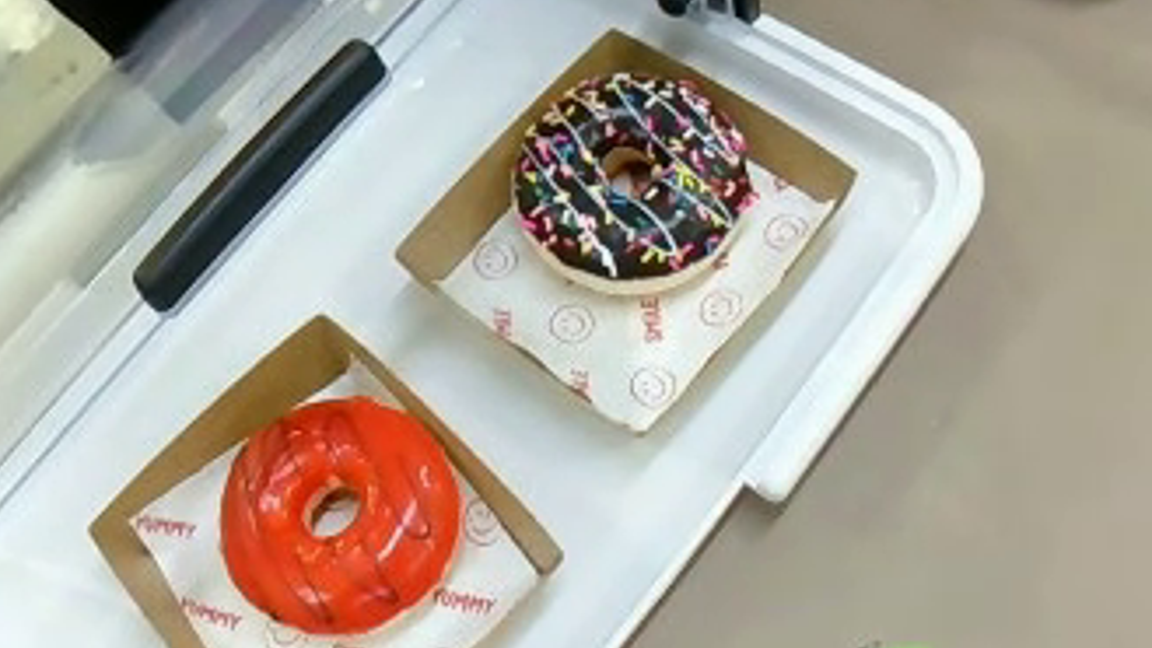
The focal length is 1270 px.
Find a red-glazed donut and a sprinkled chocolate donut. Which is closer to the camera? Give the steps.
Red-glazed donut: at (344, 579), depth ≈ 44.9 cm
Sprinkled chocolate donut: at (632, 183), depth ≈ 49.7 cm
Comparison: 44.9 < 49.7
Closer to the camera: red-glazed donut
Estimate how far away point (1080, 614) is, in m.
0.432
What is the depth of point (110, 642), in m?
0.486
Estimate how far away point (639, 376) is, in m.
0.488
